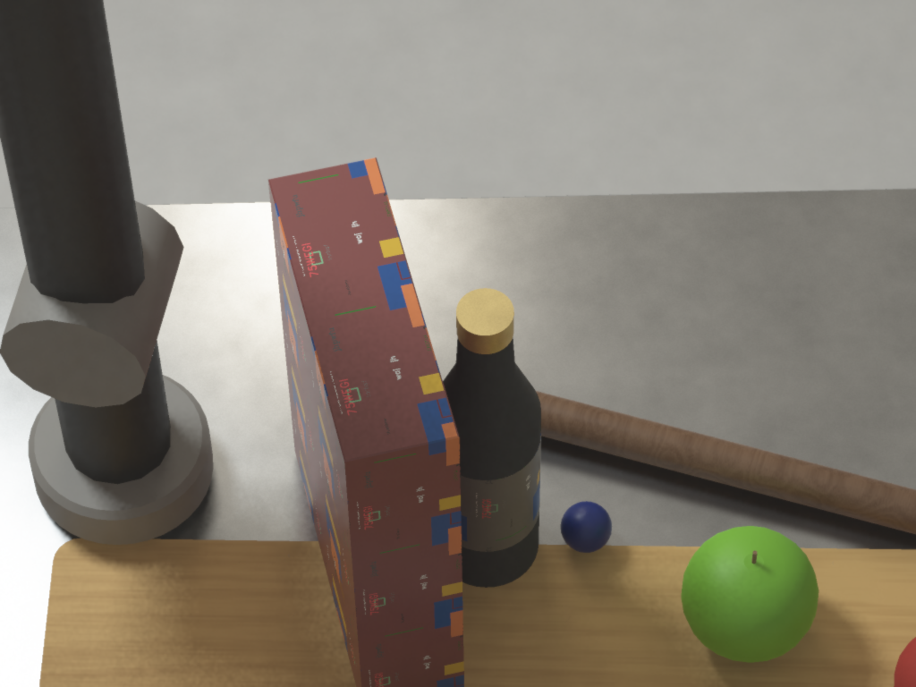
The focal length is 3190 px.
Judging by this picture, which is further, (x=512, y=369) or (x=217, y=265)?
(x=217, y=265)

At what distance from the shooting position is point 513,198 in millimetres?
1980

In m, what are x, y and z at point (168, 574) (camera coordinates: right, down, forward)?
(-0.166, 0.133, 1.827)

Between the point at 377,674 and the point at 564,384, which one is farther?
the point at 564,384

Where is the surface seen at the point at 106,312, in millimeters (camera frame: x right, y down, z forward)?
(-185, -16, 1677)

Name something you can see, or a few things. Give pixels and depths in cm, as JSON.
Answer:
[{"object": "ball", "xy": [586, 527], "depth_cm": 181.0}]

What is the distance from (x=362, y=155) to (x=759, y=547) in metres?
1.20

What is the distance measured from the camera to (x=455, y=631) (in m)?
1.72

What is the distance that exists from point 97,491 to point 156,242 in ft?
0.58

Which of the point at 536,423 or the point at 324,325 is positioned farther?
the point at 536,423

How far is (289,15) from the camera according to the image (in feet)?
9.80

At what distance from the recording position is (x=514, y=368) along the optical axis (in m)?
1.69

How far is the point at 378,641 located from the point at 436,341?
0.871ft

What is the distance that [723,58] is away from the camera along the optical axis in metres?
2.95

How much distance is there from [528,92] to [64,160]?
4.559 ft

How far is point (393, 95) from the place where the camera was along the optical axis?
2933 millimetres

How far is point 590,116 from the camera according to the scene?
9.567 feet

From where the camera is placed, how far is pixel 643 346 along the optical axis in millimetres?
1916
